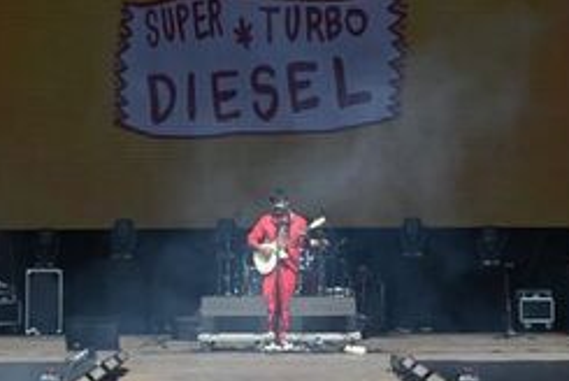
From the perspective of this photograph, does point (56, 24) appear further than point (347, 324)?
Yes

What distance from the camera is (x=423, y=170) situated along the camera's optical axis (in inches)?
1020

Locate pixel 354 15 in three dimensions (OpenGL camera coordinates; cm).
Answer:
(107, 268, -2620)

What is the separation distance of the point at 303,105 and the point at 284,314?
20.5ft

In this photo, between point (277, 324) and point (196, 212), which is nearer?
point (277, 324)

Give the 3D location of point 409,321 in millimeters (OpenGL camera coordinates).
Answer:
(1916, -2000, -26505)

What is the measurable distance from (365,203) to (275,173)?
1.44 metres

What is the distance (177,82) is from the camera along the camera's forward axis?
26.1m

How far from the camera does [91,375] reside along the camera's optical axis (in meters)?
14.7

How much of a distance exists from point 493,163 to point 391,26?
2.60m

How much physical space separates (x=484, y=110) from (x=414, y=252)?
7.83 ft

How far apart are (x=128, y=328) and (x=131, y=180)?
2262 millimetres

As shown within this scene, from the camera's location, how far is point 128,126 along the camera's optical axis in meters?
26.1

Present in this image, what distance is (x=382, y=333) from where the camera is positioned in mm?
25030

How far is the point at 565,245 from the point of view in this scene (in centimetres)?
2658

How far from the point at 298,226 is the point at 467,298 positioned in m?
6.90

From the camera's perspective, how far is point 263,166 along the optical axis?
26.0m

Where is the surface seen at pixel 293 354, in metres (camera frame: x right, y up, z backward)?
(0.10, -1.82, -19.35)

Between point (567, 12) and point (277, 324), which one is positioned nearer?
point (277, 324)

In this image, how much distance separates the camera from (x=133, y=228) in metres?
25.8

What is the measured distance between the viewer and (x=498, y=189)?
84.7ft
